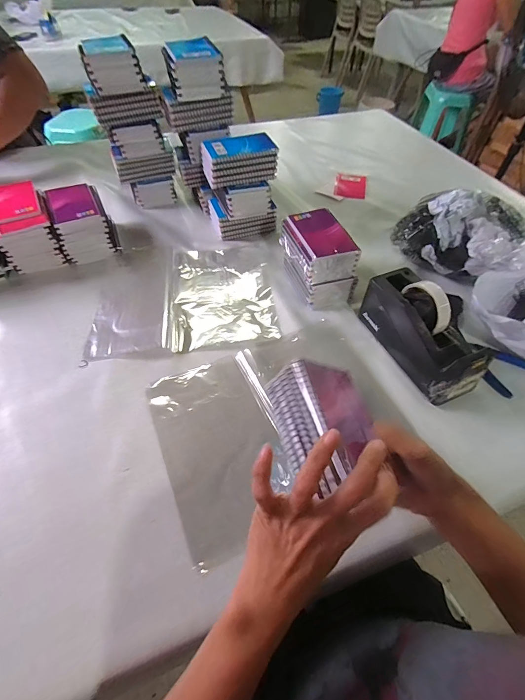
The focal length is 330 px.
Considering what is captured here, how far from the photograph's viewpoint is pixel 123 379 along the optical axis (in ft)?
1.661

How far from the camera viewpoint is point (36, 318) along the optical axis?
0.579 m

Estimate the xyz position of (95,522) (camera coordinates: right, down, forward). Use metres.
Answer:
(-0.193, 0.199, 0.384)

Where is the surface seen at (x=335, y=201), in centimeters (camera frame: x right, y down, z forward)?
(18.1, -36.8, 82.4)

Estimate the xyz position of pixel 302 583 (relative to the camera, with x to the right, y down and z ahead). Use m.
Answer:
(0.029, 0.169, 0.241)

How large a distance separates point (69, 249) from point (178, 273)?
0.210 meters

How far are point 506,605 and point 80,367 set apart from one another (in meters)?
0.588

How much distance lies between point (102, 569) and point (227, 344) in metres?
0.337

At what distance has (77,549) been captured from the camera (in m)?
0.365

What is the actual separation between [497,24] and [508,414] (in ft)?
7.817

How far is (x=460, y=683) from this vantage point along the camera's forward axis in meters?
0.219

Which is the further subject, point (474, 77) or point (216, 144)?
point (474, 77)

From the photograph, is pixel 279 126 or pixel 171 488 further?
pixel 279 126

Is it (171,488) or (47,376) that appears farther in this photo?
(47,376)

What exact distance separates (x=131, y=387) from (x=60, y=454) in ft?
0.400

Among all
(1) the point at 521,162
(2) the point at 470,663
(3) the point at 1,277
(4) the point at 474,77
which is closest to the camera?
(2) the point at 470,663

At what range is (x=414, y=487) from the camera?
12.56 inches

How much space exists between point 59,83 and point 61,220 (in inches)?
69.54

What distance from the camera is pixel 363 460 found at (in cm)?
24.0

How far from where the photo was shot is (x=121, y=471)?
1.391ft

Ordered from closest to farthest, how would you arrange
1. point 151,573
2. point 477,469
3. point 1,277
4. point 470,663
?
point 470,663 → point 151,573 → point 477,469 → point 1,277

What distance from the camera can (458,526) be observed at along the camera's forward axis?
0.314m

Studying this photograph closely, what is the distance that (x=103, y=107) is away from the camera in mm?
629
